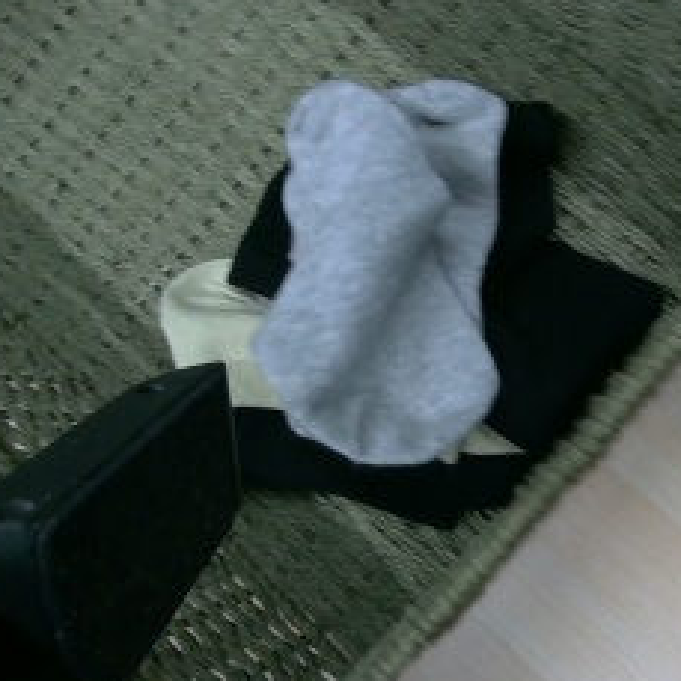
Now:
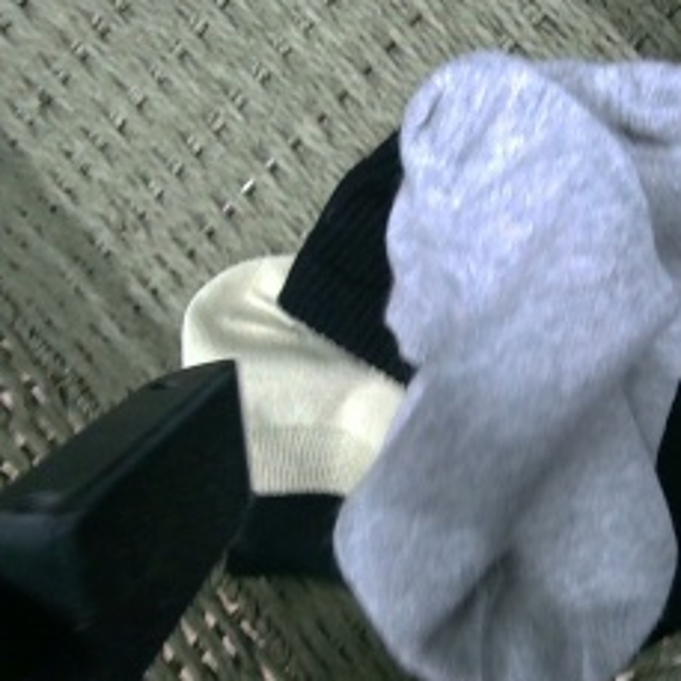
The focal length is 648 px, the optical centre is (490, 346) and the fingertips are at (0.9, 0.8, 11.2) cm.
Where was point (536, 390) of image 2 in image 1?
[360, 241]
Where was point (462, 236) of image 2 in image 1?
[320, 179]
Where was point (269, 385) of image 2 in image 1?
[222, 332]
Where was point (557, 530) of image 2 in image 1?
[414, 374]
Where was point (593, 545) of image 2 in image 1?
[439, 381]
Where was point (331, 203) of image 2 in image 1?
[259, 210]
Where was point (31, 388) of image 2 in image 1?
[51, 382]
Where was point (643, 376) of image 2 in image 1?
[446, 249]
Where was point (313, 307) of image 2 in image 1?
[250, 277]
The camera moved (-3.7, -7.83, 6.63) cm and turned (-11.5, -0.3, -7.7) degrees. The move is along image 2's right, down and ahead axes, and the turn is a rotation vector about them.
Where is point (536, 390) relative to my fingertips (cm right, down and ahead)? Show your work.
In image 1: (360, 241)
Lens distortion: small
With the camera's turn undone = (360, 241) rotated by (11.5, 0.3, 7.7) degrees = (381, 84)
Disparity in y = 84 - 390 = -306 px
Pixels from centre = 84 - 346 = -262 px
Depth = (focal length × move down - pixels from centre × move ahead) / disparity = (648 × (-7.83) - (-262) × 6.63) / (-306) = (-5073.84 - (-1737.06)) / (-306) = -3336.78 / (-306) = 10.9 cm
Right of the camera = (x - centre x) × depth / focal length = (536 - 490) × 10.9 / 648 = 0.8 cm
Down from the camera = (y - centre y) × depth / focal length = (390 - 346) × 10.9 / 648 = 0.7 cm
From the fingertips = (right, down, depth) - fingertips = (0.8, 0.7, 10.9) - (0.9, 0.8, 11.2) = (-0.1, -0.1, -0.3) cm
Between the fingers? yes
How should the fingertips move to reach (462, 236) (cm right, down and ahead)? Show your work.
In image 1: (320, 179)
Lens distortion: small
With the camera's turn undone = (320, 179) rotated by (11.5, 0.3, 7.7) degrees = (345, 8)
Disparity in y = 8 - 236 = -228 px
Pixels from centre = 8 - 346 = -338 px
Depth = (focal length × move down - pixels from centre × move ahead) / disparity = (648 × (-7.83) - (-338) × 6.63) / (-228) = (-5073.84 - (-2240.94)) / (-228) = -2832.9 / (-228) = 12.4 cm
Right of the camera = (x - centre x) × depth / focal length = (462 - 490) × 12.4 / 648 = -0.5 cm
Down from the camera = (y - centre y) × depth / focal length = (236 - 346) × 12.4 / 648 = -2.1 cm
From the fingertips = (right, down, depth) - fingertips = (-0.5, -2.1, 12.4) - (0.9, 0.8, 11.2) = (-1.4, -2.9, 1.2) cm
Between the fingers? no
